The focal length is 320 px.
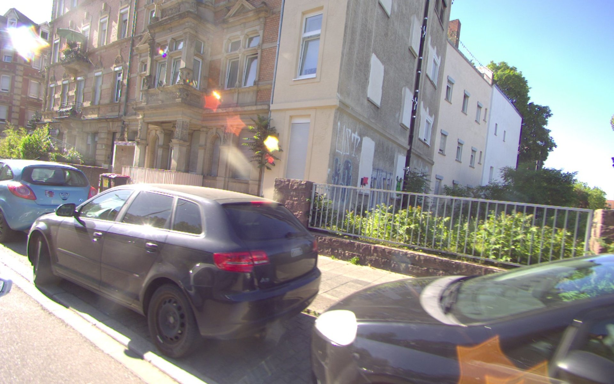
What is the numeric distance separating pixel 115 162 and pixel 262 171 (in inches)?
441

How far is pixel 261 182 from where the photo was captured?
1231cm

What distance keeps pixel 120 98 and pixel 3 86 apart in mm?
32294

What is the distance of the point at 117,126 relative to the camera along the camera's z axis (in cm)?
1915

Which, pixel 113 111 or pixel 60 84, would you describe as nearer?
pixel 113 111

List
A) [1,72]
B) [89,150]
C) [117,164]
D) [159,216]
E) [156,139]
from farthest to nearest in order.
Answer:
[1,72] > [89,150] > [117,164] > [156,139] > [159,216]

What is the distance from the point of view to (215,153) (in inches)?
570

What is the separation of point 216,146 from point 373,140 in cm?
706

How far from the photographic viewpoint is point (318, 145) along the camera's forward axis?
35.2ft

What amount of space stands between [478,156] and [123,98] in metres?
27.4

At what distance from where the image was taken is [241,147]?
44.5 ft

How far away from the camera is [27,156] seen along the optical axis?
1805 cm

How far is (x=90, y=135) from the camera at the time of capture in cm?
2143

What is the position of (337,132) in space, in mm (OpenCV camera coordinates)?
(998, -2224, 10747)

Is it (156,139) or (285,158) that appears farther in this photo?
(156,139)

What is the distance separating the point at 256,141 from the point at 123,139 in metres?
10.7

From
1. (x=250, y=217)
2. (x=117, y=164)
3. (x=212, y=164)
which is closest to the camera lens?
(x=250, y=217)

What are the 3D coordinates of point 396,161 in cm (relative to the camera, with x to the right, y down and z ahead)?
(433, -188, 1561)

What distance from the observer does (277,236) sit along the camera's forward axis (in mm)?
3002

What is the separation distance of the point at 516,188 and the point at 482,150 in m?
6.92

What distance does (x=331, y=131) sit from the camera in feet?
34.5

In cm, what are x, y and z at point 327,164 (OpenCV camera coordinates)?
(65, -115, 1054)

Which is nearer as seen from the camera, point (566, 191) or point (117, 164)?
point (117, 164)
